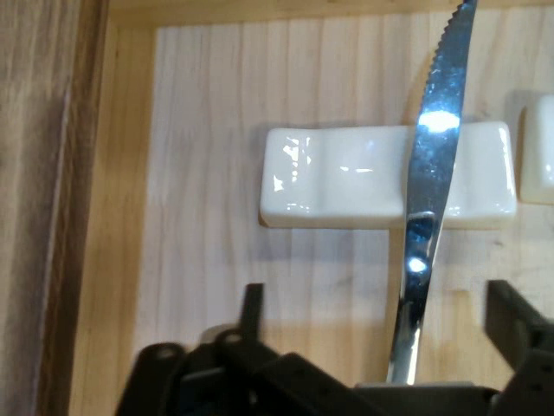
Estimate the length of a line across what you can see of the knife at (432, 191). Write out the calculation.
Physical span ~ 1.6 cm
Edge pixels: (407, 186), (448, 194)
Span in pixels = sqrt((448 - 407)**2 + (194 - 186)**2) = 42 px
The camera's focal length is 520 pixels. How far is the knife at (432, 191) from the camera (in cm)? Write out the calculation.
Distance = focal length * physical span / span in pixels = 520 * 1.6 / 42 = 19.8 cm
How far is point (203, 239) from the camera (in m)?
0.250
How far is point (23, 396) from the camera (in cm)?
13.6
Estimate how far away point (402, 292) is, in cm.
22.8
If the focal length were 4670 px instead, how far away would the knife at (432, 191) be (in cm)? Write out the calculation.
Distance = focal length * physical span / span in pixels = 4670 * 1.6 / 42 = 177.9 cm
